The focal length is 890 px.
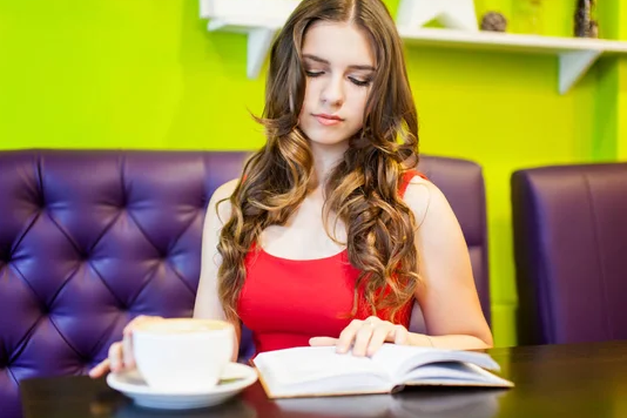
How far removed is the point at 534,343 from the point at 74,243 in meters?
1.21

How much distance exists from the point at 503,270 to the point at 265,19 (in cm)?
109

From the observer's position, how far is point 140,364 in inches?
39.0

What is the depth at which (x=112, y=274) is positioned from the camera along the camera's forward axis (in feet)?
6.72

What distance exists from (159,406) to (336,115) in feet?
2.61

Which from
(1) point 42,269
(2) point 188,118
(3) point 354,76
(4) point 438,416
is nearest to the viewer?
(4) point 438,416

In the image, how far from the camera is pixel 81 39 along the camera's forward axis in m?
2.25

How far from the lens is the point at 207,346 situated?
38.3 inches

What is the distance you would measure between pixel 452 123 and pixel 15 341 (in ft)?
4.72

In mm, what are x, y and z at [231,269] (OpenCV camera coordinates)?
(-161, 120, 1763)

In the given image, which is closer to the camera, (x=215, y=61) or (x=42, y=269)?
(x=42, y=269)

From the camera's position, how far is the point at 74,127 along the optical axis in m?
2.27

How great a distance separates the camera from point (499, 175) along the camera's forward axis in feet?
9.18

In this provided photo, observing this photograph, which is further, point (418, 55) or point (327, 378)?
point (418, 55)

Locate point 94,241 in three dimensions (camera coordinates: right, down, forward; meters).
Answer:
(-0.50, 0.07, 2.04)

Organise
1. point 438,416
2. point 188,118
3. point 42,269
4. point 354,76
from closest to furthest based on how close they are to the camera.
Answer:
point 438,416 → point 354,76 → point 42,269 → point 188,118

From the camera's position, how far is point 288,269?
1.72 metres

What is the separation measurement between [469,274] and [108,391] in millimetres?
922

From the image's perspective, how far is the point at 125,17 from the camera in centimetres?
229

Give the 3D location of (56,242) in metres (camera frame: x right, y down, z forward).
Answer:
(-0.58, 0.08, 2.01)

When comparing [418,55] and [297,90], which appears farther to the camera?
[418,55]

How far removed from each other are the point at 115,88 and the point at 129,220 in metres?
0.41

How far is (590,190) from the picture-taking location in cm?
233
